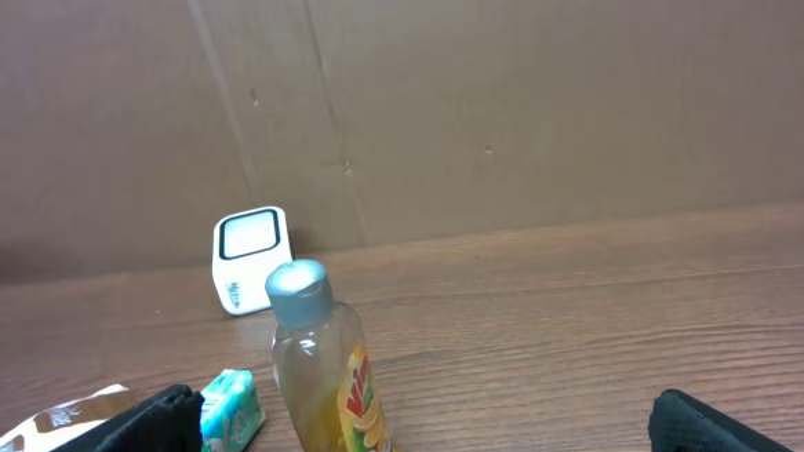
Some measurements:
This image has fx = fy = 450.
The yellow bottle vs the teal packet, closer to tool tip? The yellow bottle.
